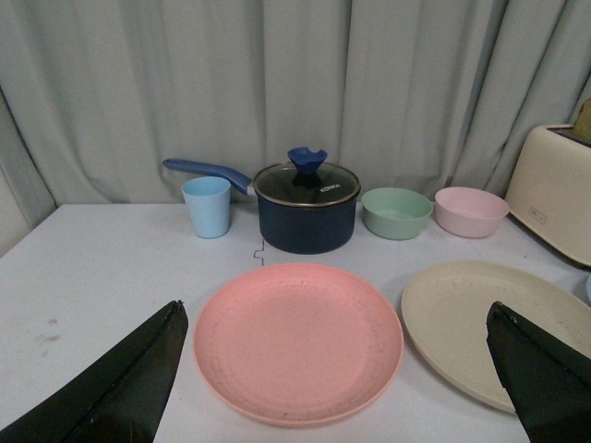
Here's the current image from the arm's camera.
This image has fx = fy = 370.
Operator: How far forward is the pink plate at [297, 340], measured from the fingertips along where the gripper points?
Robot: 22.4 centimetres
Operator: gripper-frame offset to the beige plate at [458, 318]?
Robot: right: 18.9 centimetres; down: 24.9 centimetres; forward: 25.1 centimetres
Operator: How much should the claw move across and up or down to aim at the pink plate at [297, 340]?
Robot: left: 0.6 centimetres; down: 25.5 centimetres
